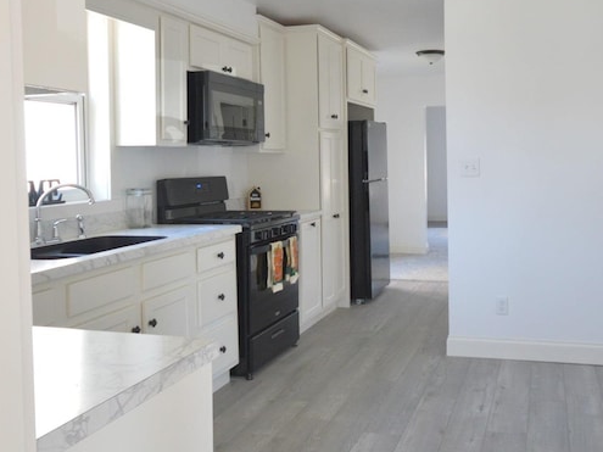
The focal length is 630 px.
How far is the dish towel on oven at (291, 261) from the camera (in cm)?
420.7
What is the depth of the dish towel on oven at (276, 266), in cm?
398.2
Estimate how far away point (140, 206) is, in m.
3.57
